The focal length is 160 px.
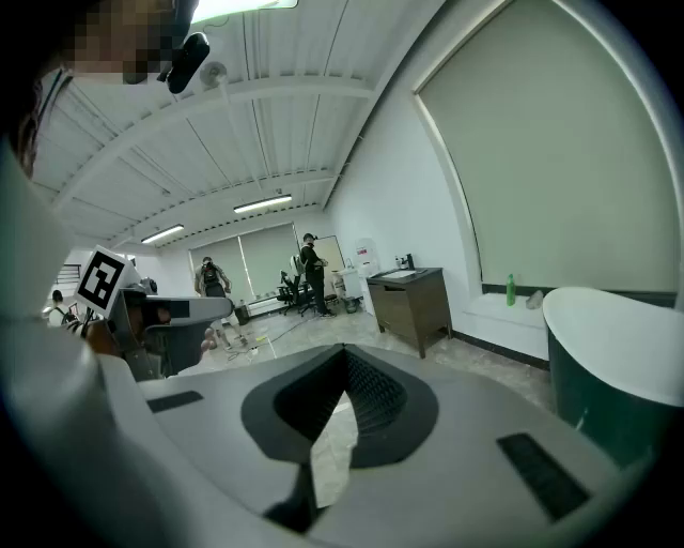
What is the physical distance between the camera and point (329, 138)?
7.122 ft

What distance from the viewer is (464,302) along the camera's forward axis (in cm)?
127.3

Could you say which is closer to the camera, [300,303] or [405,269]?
[405,269]

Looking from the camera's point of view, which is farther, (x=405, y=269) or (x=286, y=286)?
(x=286, y=286)

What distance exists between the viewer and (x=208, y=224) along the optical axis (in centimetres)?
370.4

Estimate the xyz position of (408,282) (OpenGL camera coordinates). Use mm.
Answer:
(546, -118, -1334)

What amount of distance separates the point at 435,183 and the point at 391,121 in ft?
3.084

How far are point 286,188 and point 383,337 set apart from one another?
11.952ft

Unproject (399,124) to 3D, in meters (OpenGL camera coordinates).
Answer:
(0.569, 1.516, -1.331)

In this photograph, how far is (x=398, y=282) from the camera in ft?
4.664

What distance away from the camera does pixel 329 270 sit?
15.207ft

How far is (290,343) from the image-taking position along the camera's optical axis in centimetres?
238.7

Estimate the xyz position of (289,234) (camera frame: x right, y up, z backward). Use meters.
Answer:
(-1.745, 1.038, -4.832)

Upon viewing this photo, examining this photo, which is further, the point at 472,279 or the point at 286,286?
the point at 286,286

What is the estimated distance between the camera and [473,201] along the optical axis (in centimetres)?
111.1

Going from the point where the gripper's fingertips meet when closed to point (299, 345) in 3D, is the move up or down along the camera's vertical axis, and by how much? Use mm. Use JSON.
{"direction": "down", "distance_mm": 1101}

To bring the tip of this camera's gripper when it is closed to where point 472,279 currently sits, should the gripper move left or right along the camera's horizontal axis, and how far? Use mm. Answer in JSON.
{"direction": "right", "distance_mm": 1138}

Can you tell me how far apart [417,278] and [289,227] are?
174.57 inches

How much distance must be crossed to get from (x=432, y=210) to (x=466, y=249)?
0.481 metres

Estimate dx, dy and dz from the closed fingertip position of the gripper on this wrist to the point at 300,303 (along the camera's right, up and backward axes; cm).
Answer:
(-109.9, -82.3, -380.3)

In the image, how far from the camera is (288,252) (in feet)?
15.806

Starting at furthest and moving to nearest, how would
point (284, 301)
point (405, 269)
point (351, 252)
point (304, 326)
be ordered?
point (284, 301) → point (351, 252) → point (304, 326) → point (405, 269)

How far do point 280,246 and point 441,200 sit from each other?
178.18 inches

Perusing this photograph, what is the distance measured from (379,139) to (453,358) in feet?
8.276

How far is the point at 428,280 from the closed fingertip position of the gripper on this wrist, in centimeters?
150.3

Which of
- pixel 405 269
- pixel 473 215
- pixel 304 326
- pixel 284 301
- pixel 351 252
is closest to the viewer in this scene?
pixel 473 215

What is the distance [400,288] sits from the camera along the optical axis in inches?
56.41
